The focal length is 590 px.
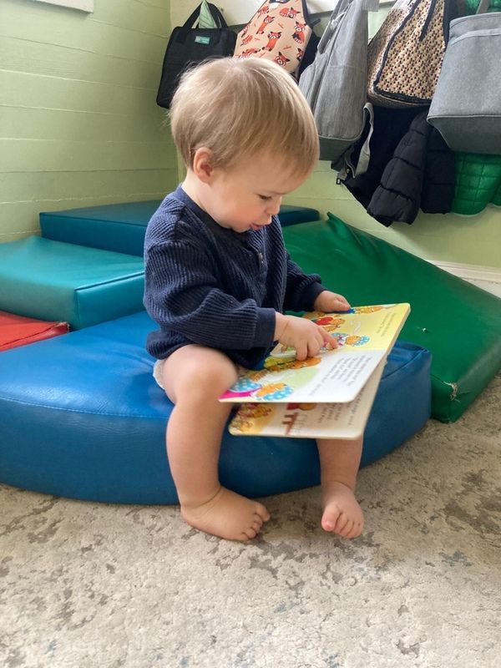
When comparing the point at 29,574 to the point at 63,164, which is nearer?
the point at 29,574

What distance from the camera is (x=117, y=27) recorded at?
2184mm

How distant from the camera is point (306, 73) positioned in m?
1.73

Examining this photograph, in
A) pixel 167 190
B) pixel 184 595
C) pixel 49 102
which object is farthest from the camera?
pixel 167 190

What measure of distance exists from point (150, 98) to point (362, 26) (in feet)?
3.40

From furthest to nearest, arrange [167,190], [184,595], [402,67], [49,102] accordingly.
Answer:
[167,190] > [49,102] > [402,67] > [184,595]

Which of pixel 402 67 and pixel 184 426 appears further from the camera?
pixel 402 67

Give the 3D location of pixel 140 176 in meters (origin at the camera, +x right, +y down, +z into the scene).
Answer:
(-0.44, -0.64, 2.39)

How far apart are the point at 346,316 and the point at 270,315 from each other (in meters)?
0.25

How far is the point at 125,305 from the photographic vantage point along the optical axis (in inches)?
56.7

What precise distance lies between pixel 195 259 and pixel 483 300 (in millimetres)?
994

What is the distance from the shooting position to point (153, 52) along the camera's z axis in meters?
2.34

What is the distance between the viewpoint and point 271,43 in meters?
1.86

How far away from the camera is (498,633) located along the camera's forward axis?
2.32ft

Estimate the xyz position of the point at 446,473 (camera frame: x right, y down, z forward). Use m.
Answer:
(0.34, 0.25, 1.04)

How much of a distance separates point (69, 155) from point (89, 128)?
138mm

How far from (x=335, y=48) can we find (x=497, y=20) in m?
0.45

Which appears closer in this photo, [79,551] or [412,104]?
[79,551]

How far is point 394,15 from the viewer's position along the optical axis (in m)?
1.65

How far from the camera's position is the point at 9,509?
0.96m

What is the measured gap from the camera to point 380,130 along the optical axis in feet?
5.68

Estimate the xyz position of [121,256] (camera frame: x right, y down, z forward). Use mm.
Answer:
(-362, -217, 1663)

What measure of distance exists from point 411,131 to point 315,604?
1.33 metres
